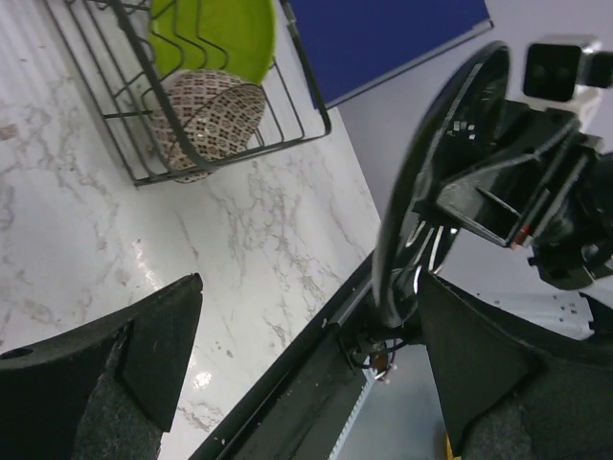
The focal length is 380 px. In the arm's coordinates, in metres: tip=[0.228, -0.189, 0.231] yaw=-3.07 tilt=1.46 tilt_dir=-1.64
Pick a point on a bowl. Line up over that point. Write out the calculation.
Bowl: pixel (196, 93)
Spot straight below the gripper: (65, 349)
Gap right in the picture ≈ -0.004 m
Gap up in the picture ≈ 0.180 m
Picture right, in the arm's axes = (cos(yaw), sin(yaw)) = (cos(-3.07), sin(-3.07)) = (-0.997, -0.072)
Picture up, in the arm's axes = (-sin(yaw), cos(yaw)) = (0.072, -0.997)
Move = gap right · picture right + gap up · picture up = -0.004 · (-0.997, -0.072) + 0.180 · (0.072, -0.997) = (0.017, -0.179) m
Goal = tip + move = (0.228, -0.189) + (0.017, -0.179) = (0.245, -0.368) m
Length of the move = √(0.017² + (-0.179)²) = 0.180 m
Lined up before the move (within 0.02 m)? 0.180 ≥ 0.02, so no
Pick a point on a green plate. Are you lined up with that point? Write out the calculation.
Green plate: pixel (237, 28)
Spot straight below the gripper: (65, 349)
Gap right in the picture ≈ 0.019 m
Gap up in the picture ≈ 0.288 m
Picture right, in the arm's axes = (cos(yaw), sin(yaw)) = (cos(-3.07), sin(-3.07)) = (-0.997, -0.072)
Picture up, in the arm's axes = (-sin(yaw), cos(yaw)) = (0.072, -0.997)
Move = gap right · picture right + gap up · picture up = 0.019 · (-0.997, -0.072) + 0.288 · (0.072, -0.997) = (0.002, -0.289) m
Goal = tip + move = (0.228, -0.189) + (0.002, -0.289) = (0.230, -0.478) m
Length of the move = √(0.002² + (-0.289)²) = 0.289 m
Lined up (within 0.02 m)? 0.289 ≥ 0.02, so no
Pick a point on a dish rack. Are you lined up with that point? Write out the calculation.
Dish rack: pixel (102, 33)
Spot straight below the gripper: (65, 349)
Gap right in the picture ≈ -0.058 m, after correcting for the viewing angle (in raw pixels, the point is right of the landing spot)
Gap up in the picture ≈ 0.290 m
Picture right, in the arm's axes = (cos(yaw), sin(yaw)) = (cos(-3.07), sin(-3.07)) = (-0.997, -0.072)
Picture up, in the arm's axes = (-sin(yaw), cos(yaw)) = (0.072, -0.997)
Move = gap right · picture right + gap up · picture up = -0.058 · (-0.997, -0.072) + 0.290 · (0.072, -0.997) = (0.079, -0.285) m
Goal = tip + move = (0.228, -0.189) + (0.079, -0.285) = (0.307, -0.474) m
Length of the move = √(0.079² + (-0.285)²) = 0.296 m
Lined up (within 0.02 m)? 0.296 ≥ 0.02, so no
